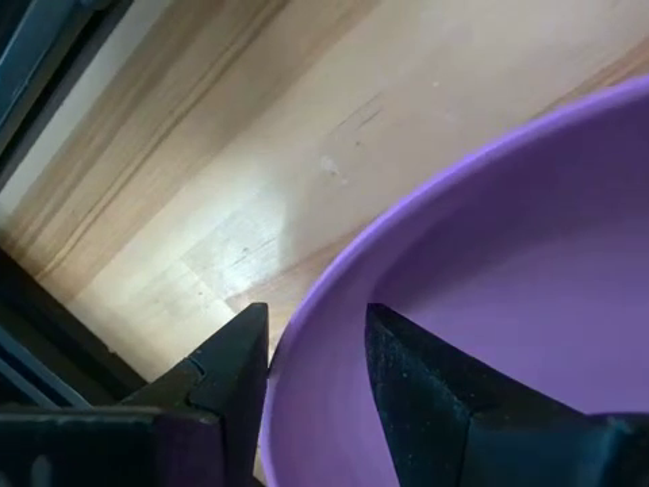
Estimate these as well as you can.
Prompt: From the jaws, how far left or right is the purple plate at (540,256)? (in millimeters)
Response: Right: 50 mm.

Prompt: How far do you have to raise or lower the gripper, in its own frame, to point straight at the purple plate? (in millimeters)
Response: Up: 19 mm.

